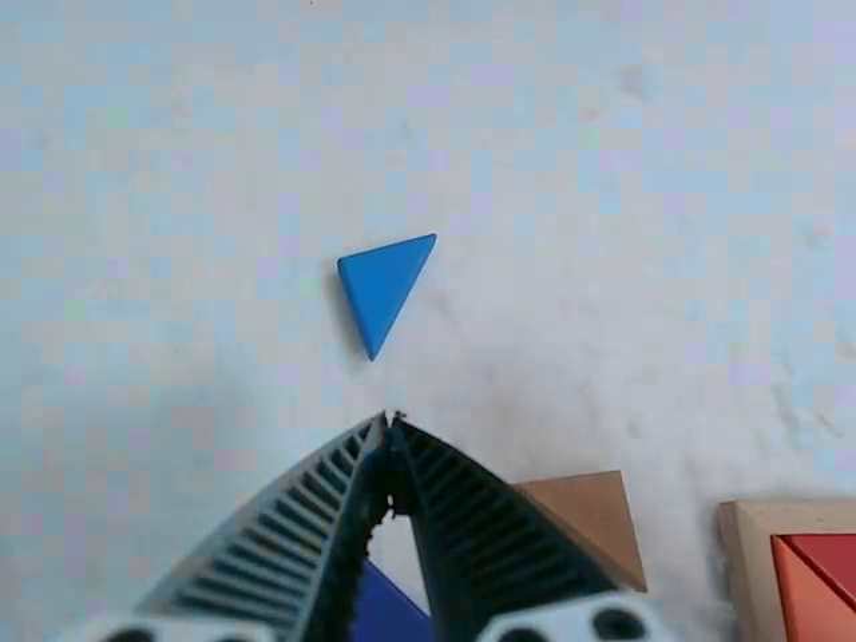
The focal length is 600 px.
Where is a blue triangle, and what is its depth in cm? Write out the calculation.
Position in the image: (381, 288)
Edge pixels: (338, 263), (405, 298)
Size in pixels = sqrt((405 - 338)^2 + (298 - 263)^2) = 76 px
Physical size ≈ 2.3 cm
Depth = focal length * physical size / size in pixels = 600 * 2.3 / 76 = 18.2 cm
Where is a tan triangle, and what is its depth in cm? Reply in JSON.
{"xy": [582, 523], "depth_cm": 17.0}
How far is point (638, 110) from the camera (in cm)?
23.2
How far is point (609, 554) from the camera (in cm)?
16.8
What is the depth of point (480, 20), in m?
0.23
